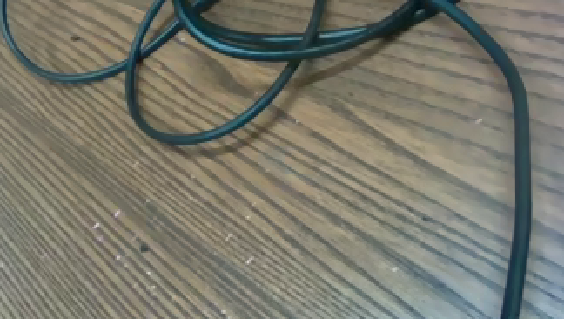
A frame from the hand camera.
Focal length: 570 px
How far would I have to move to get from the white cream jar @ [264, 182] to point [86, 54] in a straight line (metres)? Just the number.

not in this picture

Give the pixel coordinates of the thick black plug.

not visible

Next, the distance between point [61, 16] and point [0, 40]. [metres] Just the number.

0.046

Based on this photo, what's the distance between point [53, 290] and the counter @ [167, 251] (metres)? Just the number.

0.054

